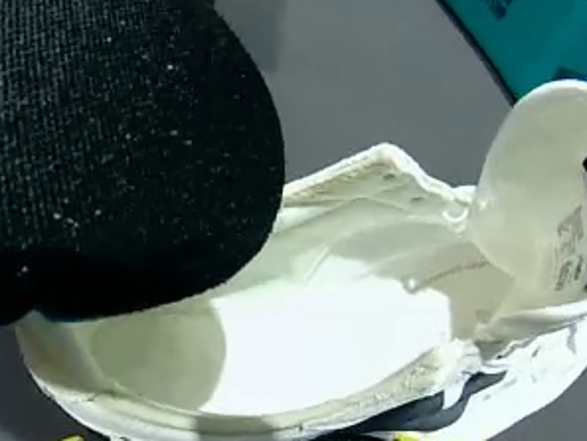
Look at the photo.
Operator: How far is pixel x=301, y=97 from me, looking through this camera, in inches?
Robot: 12.3 inches
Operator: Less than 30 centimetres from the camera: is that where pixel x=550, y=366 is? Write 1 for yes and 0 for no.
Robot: 1
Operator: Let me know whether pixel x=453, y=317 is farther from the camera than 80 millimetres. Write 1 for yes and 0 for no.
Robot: 1
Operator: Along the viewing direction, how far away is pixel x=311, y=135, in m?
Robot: 0.290 metres
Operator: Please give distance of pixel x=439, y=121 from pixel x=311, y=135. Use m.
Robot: 0.112 metres
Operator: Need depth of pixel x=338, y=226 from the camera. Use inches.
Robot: 5.9 inches
